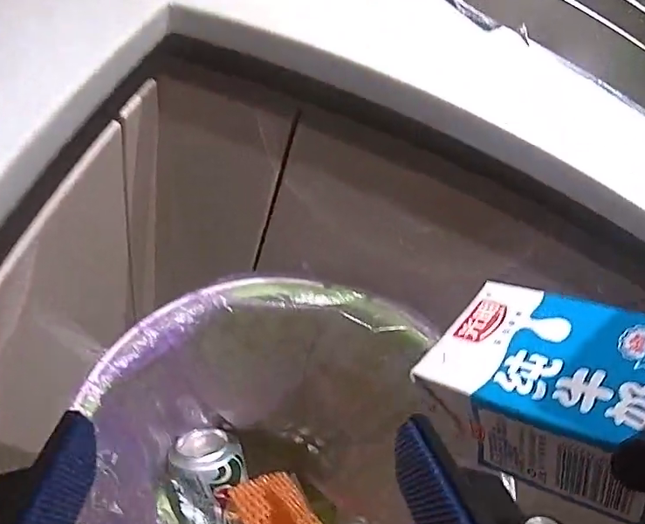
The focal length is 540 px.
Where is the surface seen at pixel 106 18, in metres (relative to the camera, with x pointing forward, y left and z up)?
(0.206, 0.090, 0.109)

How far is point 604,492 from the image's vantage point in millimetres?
149

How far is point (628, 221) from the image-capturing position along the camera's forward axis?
241mm

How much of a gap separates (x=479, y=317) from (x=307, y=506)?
0.306 metres

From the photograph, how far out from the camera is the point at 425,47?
0.816 ft

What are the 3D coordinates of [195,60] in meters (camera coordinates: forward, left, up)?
(0.246, 0.059, 0.099)

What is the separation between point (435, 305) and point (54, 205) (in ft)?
0.791

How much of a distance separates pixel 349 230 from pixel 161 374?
14.3 centimetres

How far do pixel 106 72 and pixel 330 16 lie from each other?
0.111 metres

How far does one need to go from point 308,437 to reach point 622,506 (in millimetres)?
322

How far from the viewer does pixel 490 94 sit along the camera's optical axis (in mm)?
241

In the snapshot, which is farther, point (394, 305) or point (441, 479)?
point (394, 305)

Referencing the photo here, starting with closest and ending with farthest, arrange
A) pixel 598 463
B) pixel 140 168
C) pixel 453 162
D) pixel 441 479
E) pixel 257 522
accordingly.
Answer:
pixel 441 479
pixel 598 463
pixel 453 162
pixel 140 168
pixel 257 522

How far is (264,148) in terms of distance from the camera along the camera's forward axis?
295 millimetres

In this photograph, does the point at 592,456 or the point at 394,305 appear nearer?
the point at 592,456

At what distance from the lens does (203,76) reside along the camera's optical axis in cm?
26.5

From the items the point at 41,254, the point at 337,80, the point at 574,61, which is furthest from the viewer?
the point at 574,61

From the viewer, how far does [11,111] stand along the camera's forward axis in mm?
165

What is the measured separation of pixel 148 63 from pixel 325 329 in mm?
191

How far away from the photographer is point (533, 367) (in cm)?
17.8

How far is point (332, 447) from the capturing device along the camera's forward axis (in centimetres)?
42.6

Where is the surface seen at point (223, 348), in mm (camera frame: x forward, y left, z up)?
(334, 62, -55)

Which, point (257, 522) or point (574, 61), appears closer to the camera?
point (257, 522)
